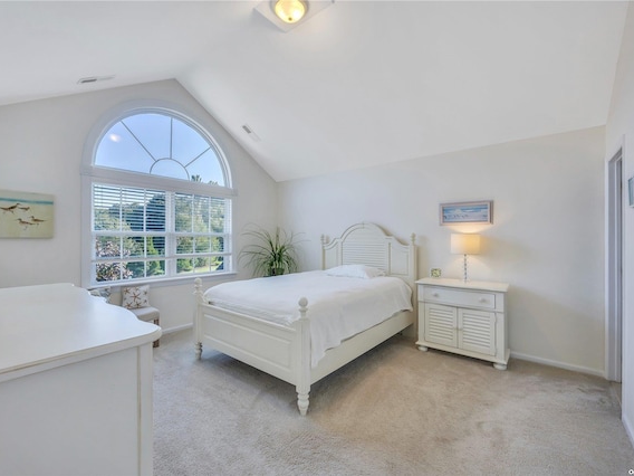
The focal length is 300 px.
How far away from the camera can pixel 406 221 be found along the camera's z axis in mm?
3975

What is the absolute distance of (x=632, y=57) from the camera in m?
1.97

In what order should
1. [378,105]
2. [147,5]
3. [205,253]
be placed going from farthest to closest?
1. [205,253]
2. [378,105]
3. [147,5]

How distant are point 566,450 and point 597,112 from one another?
2791mm

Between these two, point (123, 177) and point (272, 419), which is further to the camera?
point (123, 177)

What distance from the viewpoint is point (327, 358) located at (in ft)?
7.83

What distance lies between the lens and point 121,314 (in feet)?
3.51

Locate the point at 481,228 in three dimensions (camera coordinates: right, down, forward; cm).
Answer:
(186, -11, 342)

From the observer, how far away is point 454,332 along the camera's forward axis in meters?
3.15

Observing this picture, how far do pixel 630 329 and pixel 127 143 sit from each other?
5.06 metres

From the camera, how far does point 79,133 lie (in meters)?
3.24

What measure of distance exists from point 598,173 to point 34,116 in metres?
5.49

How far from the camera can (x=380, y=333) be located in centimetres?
310

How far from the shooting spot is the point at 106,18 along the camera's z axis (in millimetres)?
1938

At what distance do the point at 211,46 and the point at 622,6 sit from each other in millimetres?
3386

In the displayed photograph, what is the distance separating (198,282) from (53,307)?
6.36 ft

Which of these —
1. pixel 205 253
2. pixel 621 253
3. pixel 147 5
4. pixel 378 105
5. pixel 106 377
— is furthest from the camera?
pixel 205 253

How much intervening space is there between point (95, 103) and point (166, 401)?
3278mm

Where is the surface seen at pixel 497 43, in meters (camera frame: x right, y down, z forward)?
(1.46, -1.58, 2.46)

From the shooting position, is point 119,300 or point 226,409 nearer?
point 226,409

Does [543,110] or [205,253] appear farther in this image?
[205,253]

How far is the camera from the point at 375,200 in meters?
4.27

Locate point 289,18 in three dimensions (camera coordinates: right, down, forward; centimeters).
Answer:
(-24, -188, 257)
